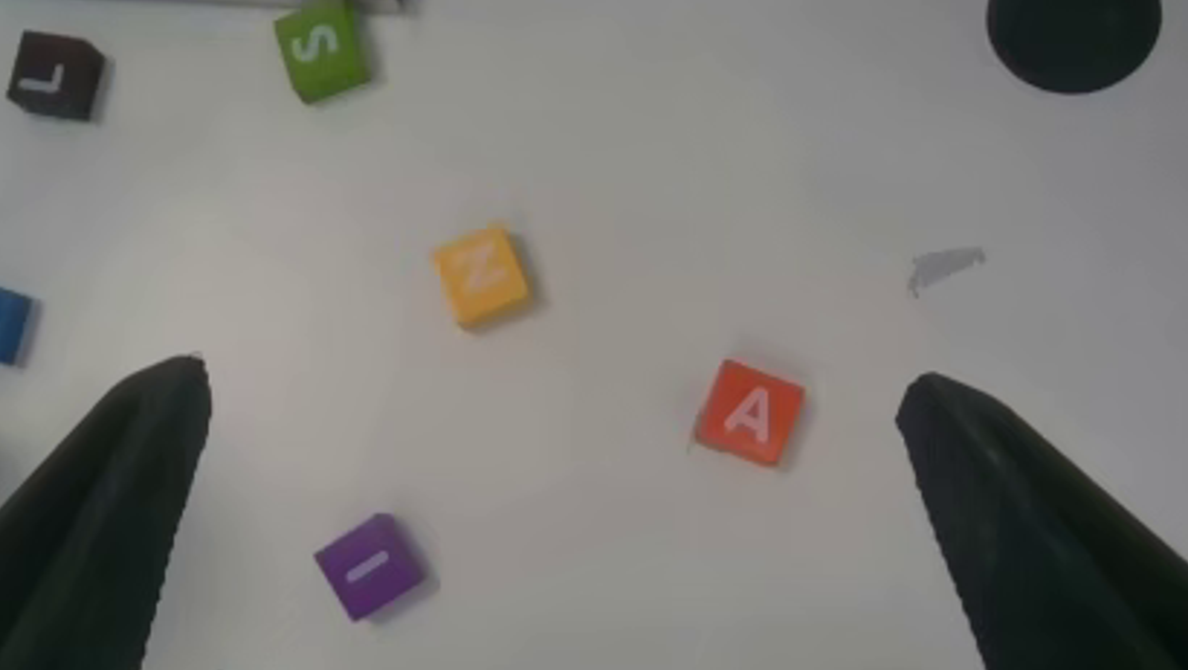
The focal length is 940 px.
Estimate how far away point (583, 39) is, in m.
0.36
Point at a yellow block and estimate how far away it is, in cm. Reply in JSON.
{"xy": [476, 262], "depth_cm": 34.8}
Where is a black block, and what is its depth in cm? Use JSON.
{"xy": [59, 68], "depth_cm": 37.7}
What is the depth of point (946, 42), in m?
0.35
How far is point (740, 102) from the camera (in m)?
0.36
